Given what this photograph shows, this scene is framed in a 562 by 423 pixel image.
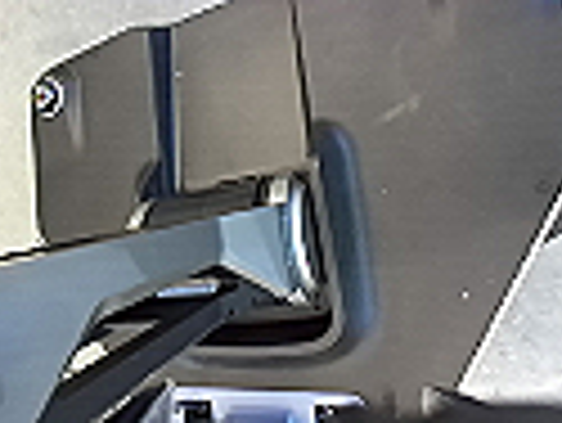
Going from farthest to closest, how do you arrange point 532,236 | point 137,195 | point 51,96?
1. point 51,96
2. point 137,195
3. point 532,236

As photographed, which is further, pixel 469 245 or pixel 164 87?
pixel 164 87

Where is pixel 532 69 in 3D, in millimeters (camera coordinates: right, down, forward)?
(208, -118, 359)

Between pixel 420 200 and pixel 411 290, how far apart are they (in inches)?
3.17

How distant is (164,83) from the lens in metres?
0.513

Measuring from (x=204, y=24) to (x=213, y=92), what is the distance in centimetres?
9.9

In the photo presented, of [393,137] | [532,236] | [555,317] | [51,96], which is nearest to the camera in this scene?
[532,236]

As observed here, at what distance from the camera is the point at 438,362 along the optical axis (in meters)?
0.364

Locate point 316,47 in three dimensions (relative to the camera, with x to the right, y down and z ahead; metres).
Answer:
(0.036, -0.167, 0.418)

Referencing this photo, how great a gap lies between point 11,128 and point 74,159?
557mm

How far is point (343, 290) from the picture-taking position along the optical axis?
37.2cm

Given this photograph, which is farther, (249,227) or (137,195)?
(137,195)

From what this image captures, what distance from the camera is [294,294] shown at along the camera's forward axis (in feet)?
1.105

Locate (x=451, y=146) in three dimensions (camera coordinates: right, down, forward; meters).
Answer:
(0.149, -0.058, 0.374)

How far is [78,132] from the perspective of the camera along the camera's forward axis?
0.534m

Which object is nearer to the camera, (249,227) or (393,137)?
(249,227)

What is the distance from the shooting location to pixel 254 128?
485mm

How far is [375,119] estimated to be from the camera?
1.291 ft

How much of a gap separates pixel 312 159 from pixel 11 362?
289 mm

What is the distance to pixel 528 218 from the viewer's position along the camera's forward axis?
1.153 feet

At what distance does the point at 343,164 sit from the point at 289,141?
96mm

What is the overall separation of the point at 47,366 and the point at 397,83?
36.3 centimetres

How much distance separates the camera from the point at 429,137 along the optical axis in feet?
1.246
